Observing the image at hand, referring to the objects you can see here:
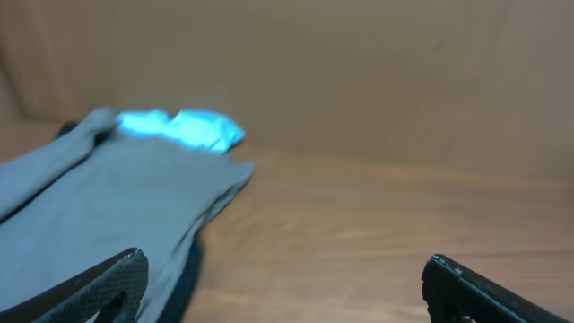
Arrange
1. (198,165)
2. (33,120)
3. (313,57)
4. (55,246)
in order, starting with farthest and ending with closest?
1. (33,120)
2. (313,57)
3. (198,165)
4. (55,246)

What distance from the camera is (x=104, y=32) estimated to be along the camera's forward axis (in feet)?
1.684

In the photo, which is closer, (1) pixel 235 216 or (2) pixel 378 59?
(1) pixel 235 216

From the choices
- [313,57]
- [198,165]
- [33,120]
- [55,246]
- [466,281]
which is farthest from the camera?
[33,120]

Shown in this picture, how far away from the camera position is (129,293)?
0.085 m

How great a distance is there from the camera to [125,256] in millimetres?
84

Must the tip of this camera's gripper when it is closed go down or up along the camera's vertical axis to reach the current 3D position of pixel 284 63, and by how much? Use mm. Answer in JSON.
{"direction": "up", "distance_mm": 217}

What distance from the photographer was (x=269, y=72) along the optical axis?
0.549 meters

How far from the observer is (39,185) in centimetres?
31.7

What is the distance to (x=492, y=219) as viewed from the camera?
1.550ft

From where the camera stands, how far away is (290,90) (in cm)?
56.6

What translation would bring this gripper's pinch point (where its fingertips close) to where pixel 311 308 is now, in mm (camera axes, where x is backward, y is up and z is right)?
(-195, -112, 24)

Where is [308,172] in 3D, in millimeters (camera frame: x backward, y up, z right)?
(-545, -19, 37)

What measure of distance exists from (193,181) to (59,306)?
35.4 cm

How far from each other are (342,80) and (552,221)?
1.423ft

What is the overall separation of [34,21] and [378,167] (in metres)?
0.684

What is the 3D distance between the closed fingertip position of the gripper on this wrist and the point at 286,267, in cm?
25.4

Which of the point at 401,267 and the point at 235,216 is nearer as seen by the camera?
the point at 401,267

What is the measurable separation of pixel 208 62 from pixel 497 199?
591 mm

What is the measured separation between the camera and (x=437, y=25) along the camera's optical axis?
50.9cm

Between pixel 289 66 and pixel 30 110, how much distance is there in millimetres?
533

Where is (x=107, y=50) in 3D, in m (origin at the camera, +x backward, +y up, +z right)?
(-0.528, 0.205, -0.332)

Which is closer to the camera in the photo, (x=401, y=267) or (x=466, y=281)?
(x=466, y=281)

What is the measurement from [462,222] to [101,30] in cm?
69.1

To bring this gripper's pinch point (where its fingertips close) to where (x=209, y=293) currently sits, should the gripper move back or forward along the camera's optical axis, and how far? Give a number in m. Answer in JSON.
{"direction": "forward", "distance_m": 0.195}

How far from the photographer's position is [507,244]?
1.373 feet

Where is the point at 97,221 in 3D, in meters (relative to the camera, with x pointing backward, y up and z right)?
(-0.294, -0.060, -0.194)
